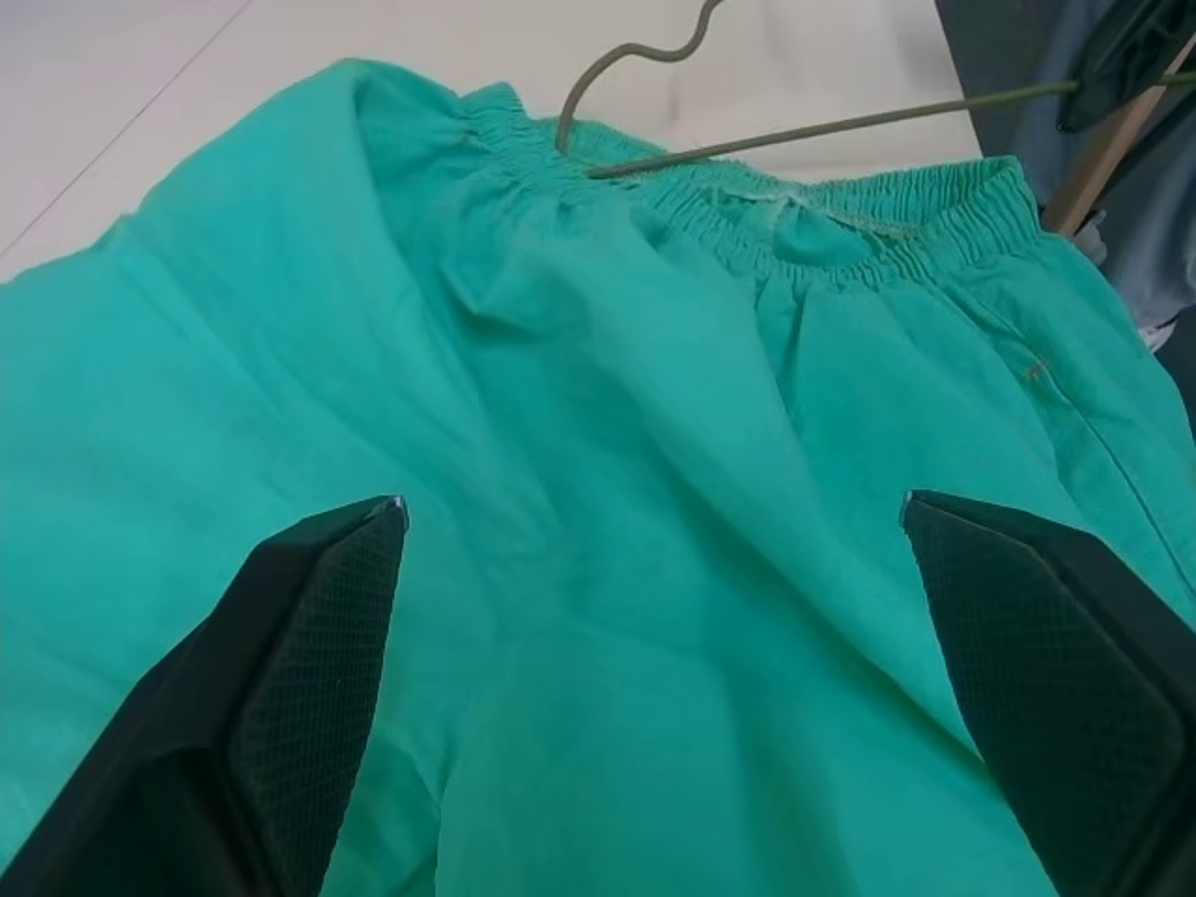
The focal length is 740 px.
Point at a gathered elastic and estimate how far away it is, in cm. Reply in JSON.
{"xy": [965, 213], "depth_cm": 23.1}
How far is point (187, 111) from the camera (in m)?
0.333
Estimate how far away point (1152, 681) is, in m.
0.061
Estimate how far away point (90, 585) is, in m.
0.168
